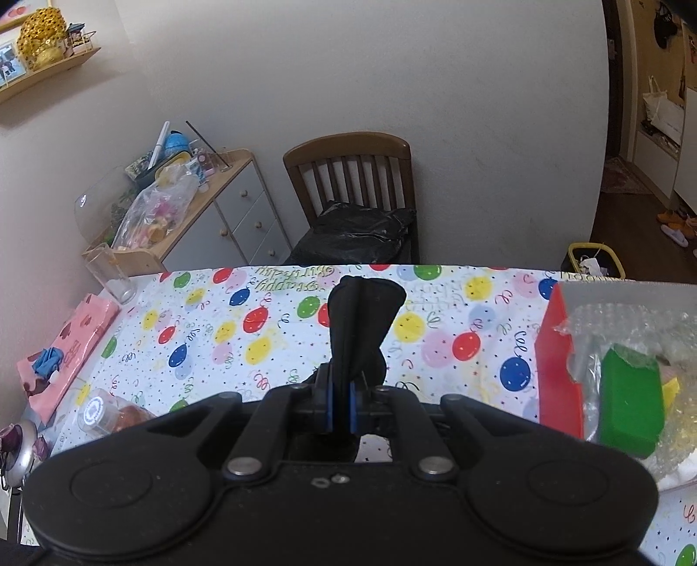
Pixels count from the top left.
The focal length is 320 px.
The distance from the camera to the pink packet at pixel (70, 343) is 0.601 metres.
As the crow flies, the red box at pixel (559, 361) to the jar at pixel (98, 413) is 0.411 metres.
Along the camera's viewing axis, the red box at pixel (559, 361) is 0.250 metres out.
